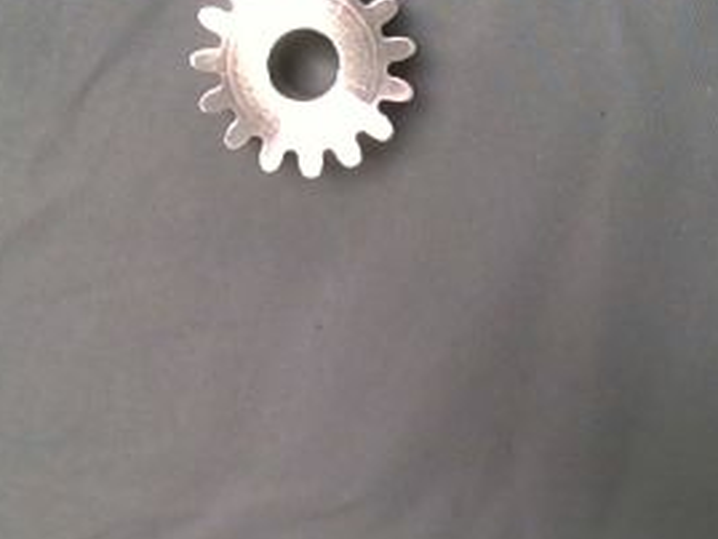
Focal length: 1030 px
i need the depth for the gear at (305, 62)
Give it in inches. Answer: about 10.0 inches
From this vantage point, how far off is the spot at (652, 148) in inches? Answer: about 10.1 inches
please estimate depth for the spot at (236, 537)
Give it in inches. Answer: about 11.5 inches
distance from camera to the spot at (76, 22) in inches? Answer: about 10.1 inches
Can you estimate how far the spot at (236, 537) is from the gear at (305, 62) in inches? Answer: about 5.3 inches
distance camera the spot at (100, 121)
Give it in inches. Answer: about 10.4 inches
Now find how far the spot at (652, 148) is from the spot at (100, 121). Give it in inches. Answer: about 5.5 inches
